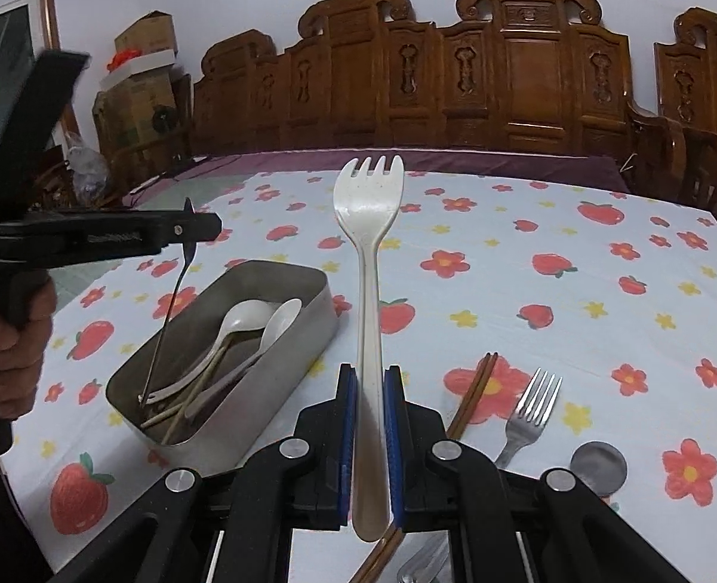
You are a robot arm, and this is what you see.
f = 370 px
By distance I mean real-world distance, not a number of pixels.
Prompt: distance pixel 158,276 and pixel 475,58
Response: around 120 cm

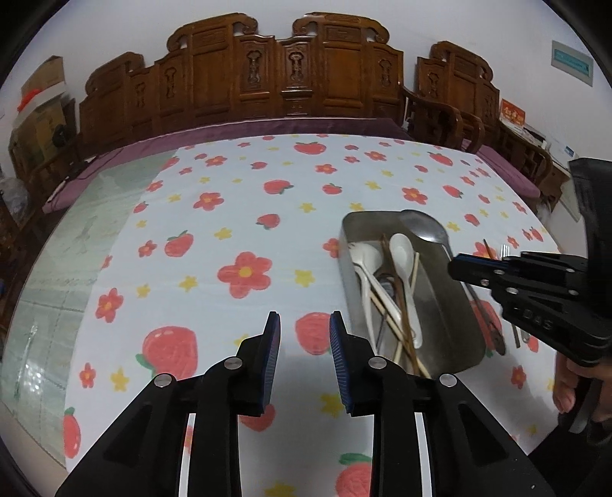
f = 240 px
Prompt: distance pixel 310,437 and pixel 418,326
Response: around 16 cm

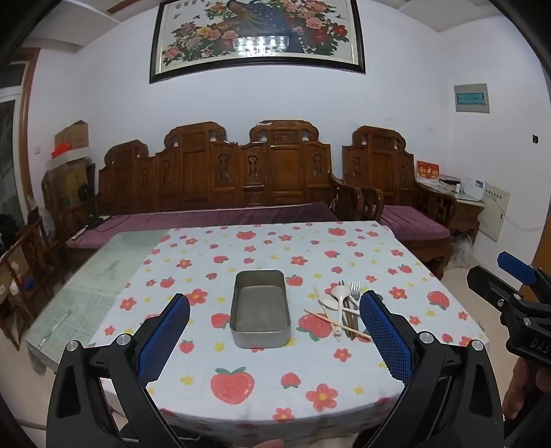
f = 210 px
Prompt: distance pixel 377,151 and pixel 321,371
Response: around 168 cm

